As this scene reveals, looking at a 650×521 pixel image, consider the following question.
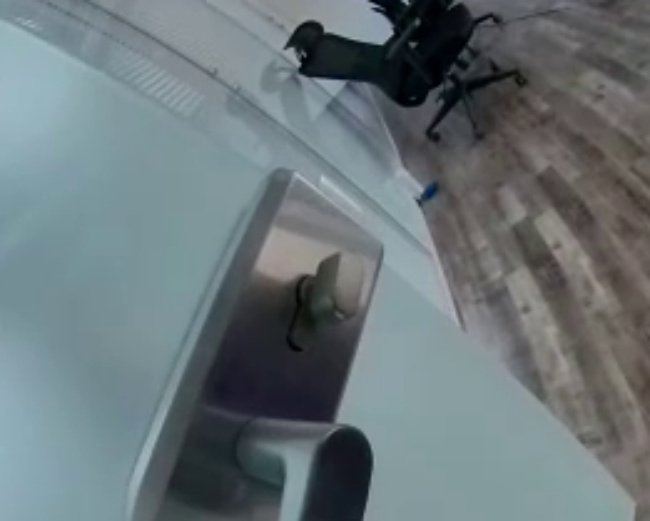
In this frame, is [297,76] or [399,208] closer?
[399,208]

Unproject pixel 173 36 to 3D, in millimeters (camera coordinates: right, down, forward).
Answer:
(-559, -900, 1370)

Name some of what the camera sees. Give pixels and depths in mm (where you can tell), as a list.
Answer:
- plate [272, 342]: 140 mm
- silver lever handle [315, 512]

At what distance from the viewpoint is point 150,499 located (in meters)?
0.104

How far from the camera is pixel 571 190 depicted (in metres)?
1.375

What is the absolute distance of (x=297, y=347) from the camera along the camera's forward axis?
14.3cm

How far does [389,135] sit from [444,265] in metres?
1.607

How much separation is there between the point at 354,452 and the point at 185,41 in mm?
1718

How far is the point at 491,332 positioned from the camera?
1.267m

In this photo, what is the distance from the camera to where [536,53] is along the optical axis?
2083 millimetres

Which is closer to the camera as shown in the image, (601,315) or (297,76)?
(601,315)

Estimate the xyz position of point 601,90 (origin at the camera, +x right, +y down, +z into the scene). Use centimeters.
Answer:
(124.7, -83.7, 154.6)

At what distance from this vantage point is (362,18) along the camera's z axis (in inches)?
124.99

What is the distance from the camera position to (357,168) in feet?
5.932

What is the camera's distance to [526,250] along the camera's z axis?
1375 mm

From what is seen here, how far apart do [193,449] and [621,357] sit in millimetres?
1179

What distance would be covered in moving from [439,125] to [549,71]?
744mm

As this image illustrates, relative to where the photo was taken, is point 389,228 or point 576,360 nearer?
point 576,360
